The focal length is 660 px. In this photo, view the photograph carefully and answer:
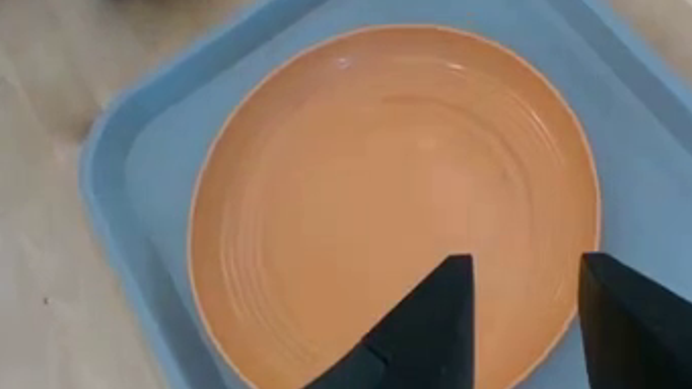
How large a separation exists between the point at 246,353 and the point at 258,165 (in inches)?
4.74

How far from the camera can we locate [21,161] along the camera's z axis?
1.745ft

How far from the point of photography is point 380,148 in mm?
431

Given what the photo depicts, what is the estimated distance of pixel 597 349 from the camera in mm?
93

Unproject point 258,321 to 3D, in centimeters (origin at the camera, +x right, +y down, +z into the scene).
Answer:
(-4.9, 7.5, 40.8)

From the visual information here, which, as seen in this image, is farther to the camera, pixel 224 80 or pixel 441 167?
pixel 224 80

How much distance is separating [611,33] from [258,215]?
25.5 cm

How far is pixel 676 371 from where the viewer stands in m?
0.07

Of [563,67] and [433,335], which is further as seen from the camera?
[563,67]

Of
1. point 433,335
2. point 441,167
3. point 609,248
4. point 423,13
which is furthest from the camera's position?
point 423,13

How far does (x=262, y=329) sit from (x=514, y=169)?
0.586 ft

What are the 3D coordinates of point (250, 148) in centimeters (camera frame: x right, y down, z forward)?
(-5.9, -3.0, 44.5)

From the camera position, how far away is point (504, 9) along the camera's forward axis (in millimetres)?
445

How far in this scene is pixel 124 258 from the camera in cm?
45.3

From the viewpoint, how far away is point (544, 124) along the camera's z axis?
1.273 feet

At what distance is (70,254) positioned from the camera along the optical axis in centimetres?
49.2

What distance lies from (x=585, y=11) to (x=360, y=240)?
210mm

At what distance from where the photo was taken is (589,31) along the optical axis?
413mm

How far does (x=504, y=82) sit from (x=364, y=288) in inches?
6.11

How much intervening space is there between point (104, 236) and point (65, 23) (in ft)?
0.67

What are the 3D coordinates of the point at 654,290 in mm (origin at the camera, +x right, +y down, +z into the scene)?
(42, 13, 85)

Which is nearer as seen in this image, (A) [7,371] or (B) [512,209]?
(B) [512,209]

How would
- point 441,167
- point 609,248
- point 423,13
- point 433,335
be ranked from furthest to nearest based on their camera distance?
point 423,13 → point 441,167 → point 609,248 → point 433,335
